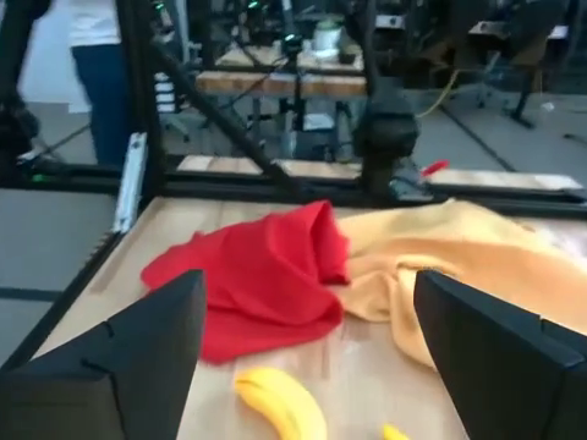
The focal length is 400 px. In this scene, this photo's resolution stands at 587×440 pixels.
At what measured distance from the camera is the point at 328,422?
32.6 centimetres

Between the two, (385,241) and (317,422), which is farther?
(385,241)

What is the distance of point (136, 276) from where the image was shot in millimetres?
474

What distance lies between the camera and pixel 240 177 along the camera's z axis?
68.7cm

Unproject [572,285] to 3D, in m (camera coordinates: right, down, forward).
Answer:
(0.291, 0.068, 0.418)

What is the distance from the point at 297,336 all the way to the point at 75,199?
49.2 cm

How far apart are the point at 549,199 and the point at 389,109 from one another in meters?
0.34

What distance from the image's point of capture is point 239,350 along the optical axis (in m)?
0.37

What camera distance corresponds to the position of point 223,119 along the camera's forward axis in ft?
1.96

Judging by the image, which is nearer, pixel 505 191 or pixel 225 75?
pixel 505 191

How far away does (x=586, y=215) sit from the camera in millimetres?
641

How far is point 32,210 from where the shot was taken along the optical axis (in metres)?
2.38

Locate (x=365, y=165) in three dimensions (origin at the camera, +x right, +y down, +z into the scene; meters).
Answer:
(0.112, -0.086, 0.630)

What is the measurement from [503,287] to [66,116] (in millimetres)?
4449

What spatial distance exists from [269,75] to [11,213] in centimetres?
185.3

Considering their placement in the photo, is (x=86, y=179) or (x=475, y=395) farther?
(x=86, y=179)

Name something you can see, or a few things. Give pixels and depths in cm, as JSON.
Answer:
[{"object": "banana", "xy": [280, 401], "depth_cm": 30.8}]

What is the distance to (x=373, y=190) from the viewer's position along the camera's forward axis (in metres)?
0.64
